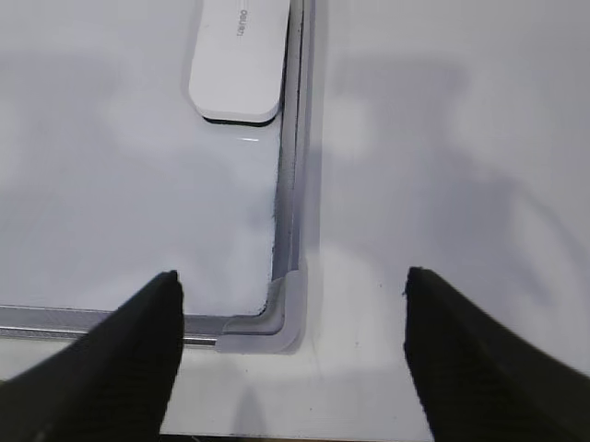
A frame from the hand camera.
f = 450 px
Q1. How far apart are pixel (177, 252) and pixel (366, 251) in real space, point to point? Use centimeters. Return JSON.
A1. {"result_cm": 12.3}

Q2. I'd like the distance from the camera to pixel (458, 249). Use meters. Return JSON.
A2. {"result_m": 0.299}

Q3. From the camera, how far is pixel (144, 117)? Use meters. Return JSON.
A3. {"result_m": 0.328}

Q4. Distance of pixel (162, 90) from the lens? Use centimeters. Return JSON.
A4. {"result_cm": 33.7}

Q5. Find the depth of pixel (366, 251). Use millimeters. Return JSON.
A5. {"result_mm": 298}

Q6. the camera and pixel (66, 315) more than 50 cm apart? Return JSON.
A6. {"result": false}

